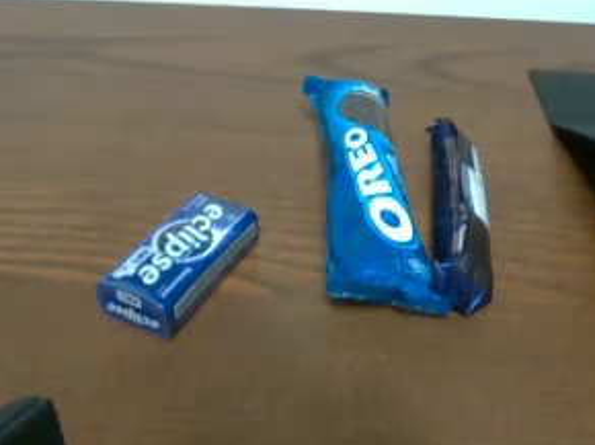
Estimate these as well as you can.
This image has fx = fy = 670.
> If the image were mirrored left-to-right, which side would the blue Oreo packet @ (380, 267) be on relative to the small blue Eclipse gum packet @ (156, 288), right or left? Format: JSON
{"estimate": "left"}
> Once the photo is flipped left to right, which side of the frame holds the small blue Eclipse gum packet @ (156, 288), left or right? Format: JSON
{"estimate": "right"}
